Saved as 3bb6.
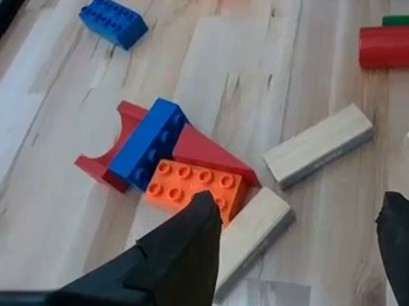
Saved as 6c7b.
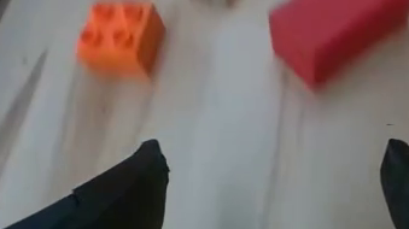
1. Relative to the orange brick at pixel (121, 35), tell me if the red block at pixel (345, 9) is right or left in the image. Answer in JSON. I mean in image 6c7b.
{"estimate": "right"}
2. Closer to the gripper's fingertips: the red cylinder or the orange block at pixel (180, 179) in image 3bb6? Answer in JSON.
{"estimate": "orange block"}
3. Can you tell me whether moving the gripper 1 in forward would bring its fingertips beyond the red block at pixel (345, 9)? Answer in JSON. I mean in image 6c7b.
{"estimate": false}
